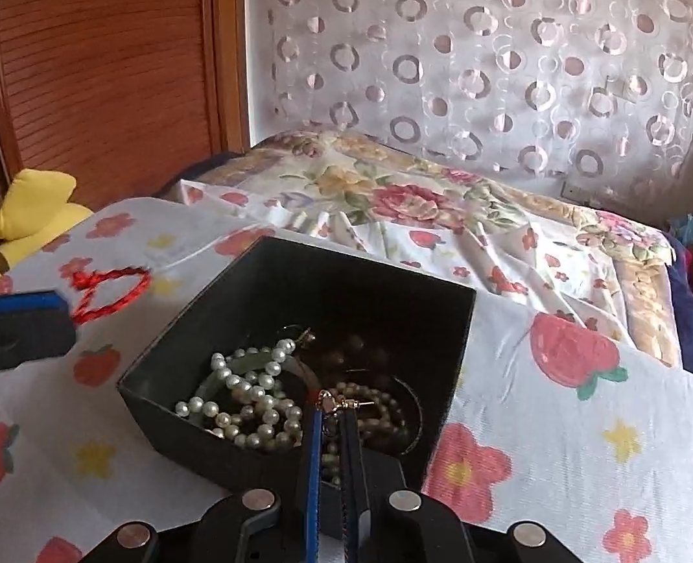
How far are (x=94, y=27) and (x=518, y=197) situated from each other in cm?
123.9

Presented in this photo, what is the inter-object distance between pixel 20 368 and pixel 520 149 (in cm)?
200.3

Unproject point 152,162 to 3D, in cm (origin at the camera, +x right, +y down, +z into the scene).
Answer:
(-53.8, -34.8, 99.9)

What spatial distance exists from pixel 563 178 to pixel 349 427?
6.609 ft

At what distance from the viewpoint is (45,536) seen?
12.4 centimetres

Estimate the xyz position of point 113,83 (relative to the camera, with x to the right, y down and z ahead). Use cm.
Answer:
(-56.4, -50.8, 77.9)

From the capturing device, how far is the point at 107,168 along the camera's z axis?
2.797 ft

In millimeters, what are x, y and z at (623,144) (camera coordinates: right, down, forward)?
(1307, -683, 1475)

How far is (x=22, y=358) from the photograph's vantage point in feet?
0.31

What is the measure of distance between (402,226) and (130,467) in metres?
0.82

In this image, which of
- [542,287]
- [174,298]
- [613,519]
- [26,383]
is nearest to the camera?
[613,519]

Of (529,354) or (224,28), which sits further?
(224,28)

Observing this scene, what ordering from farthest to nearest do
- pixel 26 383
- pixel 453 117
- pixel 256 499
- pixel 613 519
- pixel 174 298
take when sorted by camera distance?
pixel 453 117 > pixel 174 298 > pixel 26 383 > pixel 613 519 > pixel 256 499

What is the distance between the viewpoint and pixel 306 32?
5.866 feet

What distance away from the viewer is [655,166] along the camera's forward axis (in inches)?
56.71

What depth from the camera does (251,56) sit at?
6.416 feet

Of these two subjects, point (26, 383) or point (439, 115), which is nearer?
point (26, 383)

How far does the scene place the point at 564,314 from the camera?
0.68 m

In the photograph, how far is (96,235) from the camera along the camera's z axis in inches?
13.85

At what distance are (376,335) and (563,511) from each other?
0.14m

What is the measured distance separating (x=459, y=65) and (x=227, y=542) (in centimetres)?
198.1

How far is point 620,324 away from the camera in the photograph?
0.61 meters

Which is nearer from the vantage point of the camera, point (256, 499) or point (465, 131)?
point (256, 499)
